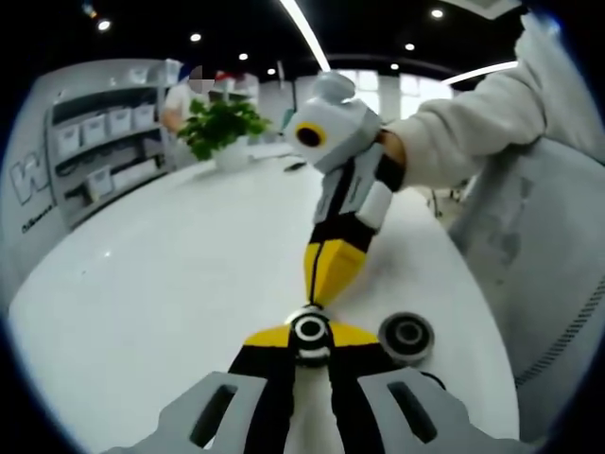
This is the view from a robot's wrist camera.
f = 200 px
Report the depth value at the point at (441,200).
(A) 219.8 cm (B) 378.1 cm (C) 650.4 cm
A

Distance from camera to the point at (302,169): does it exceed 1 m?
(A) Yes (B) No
B

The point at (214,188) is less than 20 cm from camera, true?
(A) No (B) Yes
A

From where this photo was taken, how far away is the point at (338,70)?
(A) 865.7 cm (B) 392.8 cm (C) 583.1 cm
B

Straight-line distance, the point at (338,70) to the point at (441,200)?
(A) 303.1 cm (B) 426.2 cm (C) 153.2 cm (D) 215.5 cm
B

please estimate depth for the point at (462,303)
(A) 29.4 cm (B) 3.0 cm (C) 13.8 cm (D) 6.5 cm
C

